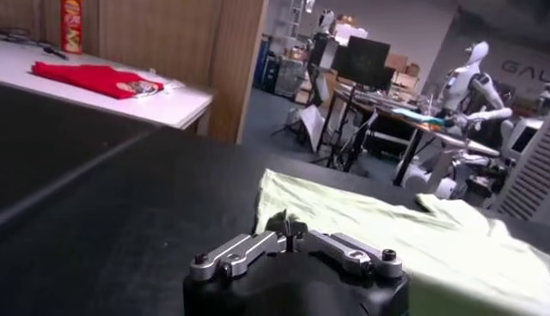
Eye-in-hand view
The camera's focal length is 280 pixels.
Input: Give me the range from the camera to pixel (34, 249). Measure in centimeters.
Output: roughly 25.3 cm
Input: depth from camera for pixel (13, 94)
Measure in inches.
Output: roughly 22.1 in
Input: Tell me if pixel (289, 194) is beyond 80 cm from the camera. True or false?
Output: false
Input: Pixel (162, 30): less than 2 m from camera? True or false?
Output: true
